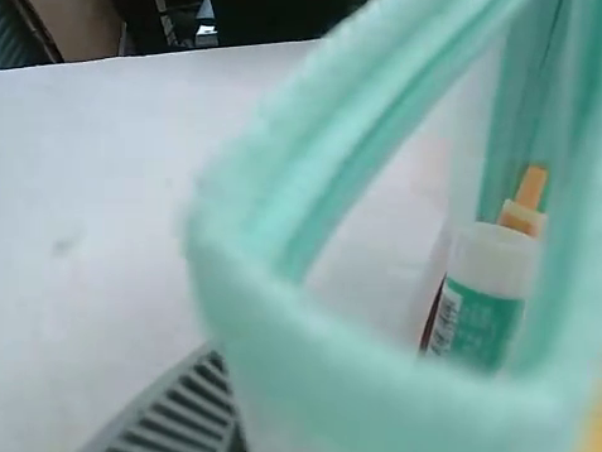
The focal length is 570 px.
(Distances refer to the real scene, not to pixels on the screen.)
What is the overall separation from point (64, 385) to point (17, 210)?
0.141 m

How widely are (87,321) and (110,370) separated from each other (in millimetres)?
35

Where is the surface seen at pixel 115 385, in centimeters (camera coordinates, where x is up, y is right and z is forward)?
(-7.4, -8.7, 27.6)

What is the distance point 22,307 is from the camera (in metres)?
0.314

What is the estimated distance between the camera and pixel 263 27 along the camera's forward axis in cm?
62.4

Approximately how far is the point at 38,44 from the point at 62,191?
689 millimetres

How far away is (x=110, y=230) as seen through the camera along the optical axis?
34.8 centimetres

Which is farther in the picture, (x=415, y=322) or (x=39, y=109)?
(x=39, y=109)

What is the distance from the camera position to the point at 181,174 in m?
0.377

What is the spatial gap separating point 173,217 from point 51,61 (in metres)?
0.757

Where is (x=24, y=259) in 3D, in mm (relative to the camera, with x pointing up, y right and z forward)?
(-19, -159, 339)

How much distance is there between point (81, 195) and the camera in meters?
0.372

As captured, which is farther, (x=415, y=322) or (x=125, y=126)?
(x=125, y=126)

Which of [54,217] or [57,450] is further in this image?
[54,217]

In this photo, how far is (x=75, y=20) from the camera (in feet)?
3.466

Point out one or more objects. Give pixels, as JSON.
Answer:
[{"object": "glue stick", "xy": [485, 293]}, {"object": "orange pen", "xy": [528, 191]}, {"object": "pouch", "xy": [340, 186]}]

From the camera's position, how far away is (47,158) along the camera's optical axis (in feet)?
1.317

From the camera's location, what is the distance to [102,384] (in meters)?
0.277
